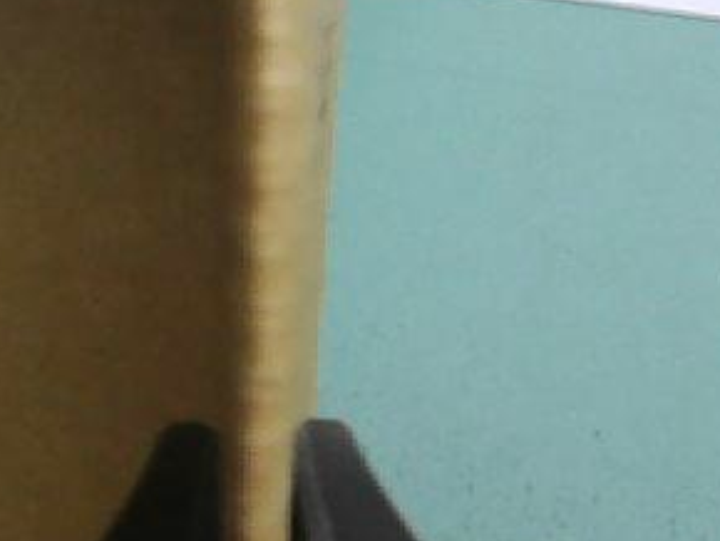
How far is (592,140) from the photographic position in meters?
0.542

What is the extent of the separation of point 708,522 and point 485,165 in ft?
0.549

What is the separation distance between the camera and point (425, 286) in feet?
1.629

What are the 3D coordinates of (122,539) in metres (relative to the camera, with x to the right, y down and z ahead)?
(-0.018, 0.021, 0.095)

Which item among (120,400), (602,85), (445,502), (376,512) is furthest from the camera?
(602,85)

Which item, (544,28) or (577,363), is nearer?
(577,363)

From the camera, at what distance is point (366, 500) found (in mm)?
103

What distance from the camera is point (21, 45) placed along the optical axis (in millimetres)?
159

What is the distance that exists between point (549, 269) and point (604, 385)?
0.175 feet

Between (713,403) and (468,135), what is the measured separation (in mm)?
148

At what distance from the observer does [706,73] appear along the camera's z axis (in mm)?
568

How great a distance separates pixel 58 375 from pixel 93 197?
0.028 m

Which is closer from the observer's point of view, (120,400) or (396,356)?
(120,400)

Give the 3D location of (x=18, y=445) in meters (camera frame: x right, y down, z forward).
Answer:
(-0.050, 0.026, 0.178)

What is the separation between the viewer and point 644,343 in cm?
49.2

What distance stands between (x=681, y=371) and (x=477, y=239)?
0.092m

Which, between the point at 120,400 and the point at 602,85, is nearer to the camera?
the point at 120,400

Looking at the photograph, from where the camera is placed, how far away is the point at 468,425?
467mm

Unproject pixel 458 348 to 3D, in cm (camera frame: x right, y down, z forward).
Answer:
(3.7, 3.0, 48.3)

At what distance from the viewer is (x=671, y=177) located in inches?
21.06

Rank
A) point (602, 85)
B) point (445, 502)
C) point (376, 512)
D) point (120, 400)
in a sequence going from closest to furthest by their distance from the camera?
point (376, 512) → point (120, 400) → point (445, 502) → point (602, 85)

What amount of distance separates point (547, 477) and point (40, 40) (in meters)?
0.337

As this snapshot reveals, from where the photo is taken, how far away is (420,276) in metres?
0.499
